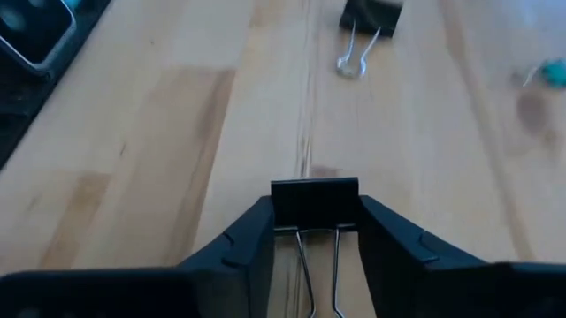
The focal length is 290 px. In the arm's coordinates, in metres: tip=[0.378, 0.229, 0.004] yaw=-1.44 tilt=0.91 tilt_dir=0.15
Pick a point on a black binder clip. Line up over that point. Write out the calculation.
Black binder clip: pixel (370, 17)
Where the gripper would land: (316, 207)
Offset right in the image ≈ 0.036 m
Offset up in the image ≈ 0.115 m
Image right, in the arm's axes = (cos(yaw), sin(yaw)) = (cos(-1.44), sin(-1.44)) = (0.130, -0.991)
Image up, in the arm's axes = (-sin(yaw), cos(yaw)) = (0.991, 0.130)
Move = offset right × image right + offset up × image up = 0.036 × (0.130, -0.991) + 0.115 × (0.991, 0.130) = (0.119, -0.021) m
Target = tip + move = (0.378, 0.229) + (0.119, -0.021) = (0.497, 0.208) m
Length of the move = √(0.119² + (-0.021)²) = 0.121 m
Lined up before the move (within 0.02 m)? 0.121 ≥ 0.02, so no
